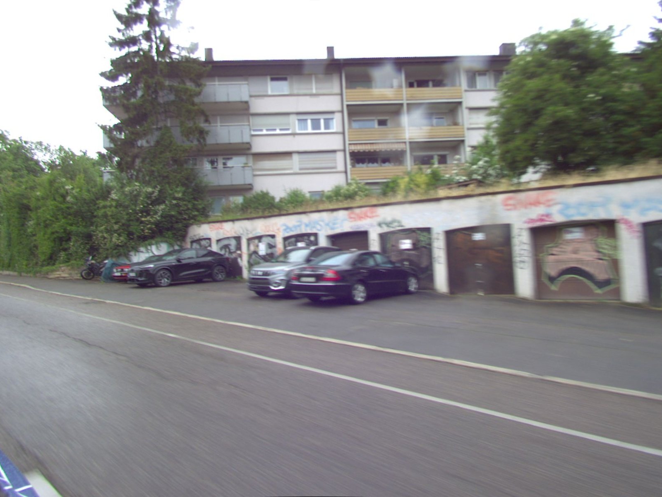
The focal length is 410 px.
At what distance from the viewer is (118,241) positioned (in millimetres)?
21738

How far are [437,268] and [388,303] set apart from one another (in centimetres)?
289

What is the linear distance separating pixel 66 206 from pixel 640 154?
89.6ft

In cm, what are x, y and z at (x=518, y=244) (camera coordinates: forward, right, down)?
(1229, 548, -12)

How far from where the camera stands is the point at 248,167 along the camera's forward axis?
2841cm

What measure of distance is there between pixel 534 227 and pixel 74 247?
22.8 meters

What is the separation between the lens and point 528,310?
34.8 feet

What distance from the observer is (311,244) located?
57.8 feet

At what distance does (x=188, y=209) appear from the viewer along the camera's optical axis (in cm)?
2312

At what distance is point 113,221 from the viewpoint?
22.1 metres

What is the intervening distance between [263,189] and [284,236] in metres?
11.8

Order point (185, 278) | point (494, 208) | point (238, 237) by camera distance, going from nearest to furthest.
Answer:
point (494, 208), point (185, 278), point (238, 237)

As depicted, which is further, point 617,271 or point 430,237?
point 430,237

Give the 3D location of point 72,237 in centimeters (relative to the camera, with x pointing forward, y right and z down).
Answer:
(2286, -1464, -63)

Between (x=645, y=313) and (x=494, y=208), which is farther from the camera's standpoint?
(x=494, y=208)

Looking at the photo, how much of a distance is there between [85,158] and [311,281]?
59.9m

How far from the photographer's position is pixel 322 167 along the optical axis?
29961 millimetres

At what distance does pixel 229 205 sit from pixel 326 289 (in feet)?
66.5

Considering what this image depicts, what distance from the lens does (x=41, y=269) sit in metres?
23.8

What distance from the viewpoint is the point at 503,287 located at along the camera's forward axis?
12.6m

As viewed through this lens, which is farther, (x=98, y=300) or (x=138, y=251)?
(x=138, y=251)

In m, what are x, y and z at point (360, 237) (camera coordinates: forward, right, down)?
(16.31, 1.16, -0.43)

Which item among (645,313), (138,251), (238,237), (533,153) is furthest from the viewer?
(138,251)
